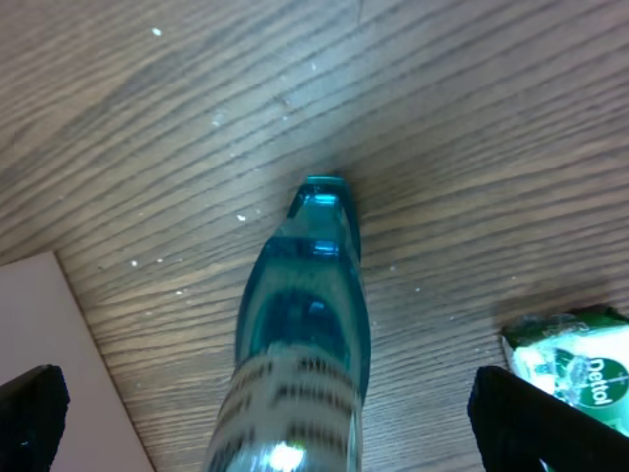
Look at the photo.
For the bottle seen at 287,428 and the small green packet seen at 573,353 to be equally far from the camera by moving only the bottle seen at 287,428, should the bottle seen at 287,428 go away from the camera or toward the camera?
Away from the camera.

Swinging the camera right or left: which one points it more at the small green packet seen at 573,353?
Right.

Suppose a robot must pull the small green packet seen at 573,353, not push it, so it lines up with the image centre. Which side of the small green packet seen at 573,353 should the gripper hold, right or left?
Left.

